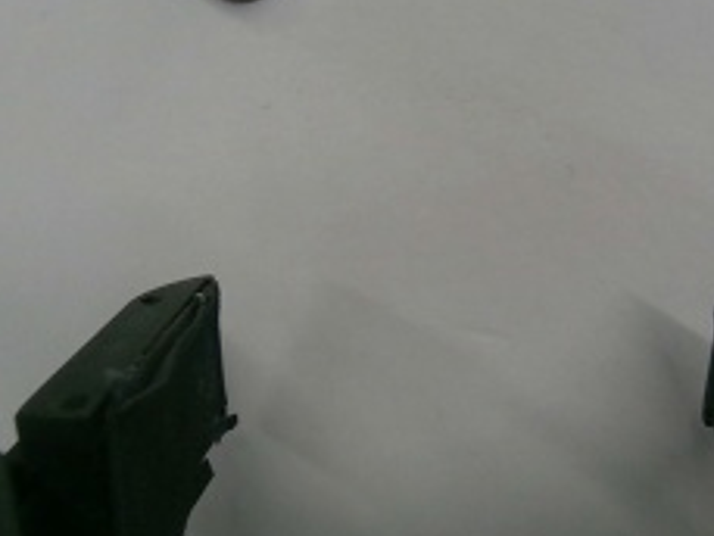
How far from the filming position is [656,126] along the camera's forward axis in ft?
0.390

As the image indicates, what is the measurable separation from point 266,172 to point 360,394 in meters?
0.044

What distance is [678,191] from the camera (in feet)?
0.380

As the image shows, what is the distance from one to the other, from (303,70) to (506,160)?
42 mm

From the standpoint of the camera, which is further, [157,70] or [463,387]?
[157,70]

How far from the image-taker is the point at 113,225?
5.04 inches

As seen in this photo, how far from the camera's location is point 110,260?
0.127 m

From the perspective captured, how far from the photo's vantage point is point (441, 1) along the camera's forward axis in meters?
0.130

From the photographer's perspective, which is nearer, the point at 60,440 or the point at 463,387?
the point at 60,440

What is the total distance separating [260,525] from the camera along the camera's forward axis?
0.368ft

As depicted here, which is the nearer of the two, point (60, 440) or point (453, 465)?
point (60, 440)

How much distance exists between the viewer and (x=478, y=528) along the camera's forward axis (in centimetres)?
10.8

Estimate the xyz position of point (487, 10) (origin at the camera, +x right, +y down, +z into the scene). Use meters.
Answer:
(0.025, -0.049, 0.128)

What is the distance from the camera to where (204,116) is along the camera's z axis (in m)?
0.131

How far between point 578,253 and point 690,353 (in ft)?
0.082

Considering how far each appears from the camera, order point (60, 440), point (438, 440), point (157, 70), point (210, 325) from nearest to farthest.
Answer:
point (60, 440) → point (210, 325) → point (438, 440) → point (157, 70)

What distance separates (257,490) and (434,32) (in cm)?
8.9

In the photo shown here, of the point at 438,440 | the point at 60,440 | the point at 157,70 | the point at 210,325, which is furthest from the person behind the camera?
the point at 157,70

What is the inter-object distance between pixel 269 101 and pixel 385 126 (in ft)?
0.074

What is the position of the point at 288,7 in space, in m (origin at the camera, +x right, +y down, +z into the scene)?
(-0.013, -0.051, 0.134)

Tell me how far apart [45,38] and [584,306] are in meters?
0.116

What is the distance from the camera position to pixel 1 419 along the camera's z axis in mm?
122

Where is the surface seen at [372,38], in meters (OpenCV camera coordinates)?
(0.003, -0.044, 0.130)
